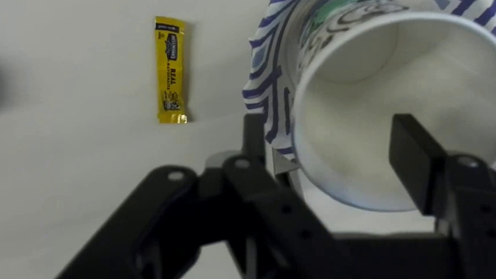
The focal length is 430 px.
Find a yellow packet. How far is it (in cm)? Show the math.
Location: (170, 69)
Edge pixels: (156, 70), (185, 69)
Span in the image = √((185 - 156)² + (70 - 69)²) = 29 px
True span ≈ 2.7 cm
Depth = focal length · true span / span in the image = 430 · 2.7 / 29 = 40.0 cm
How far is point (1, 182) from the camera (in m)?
0.465
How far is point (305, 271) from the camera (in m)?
0.075
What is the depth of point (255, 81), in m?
0.243
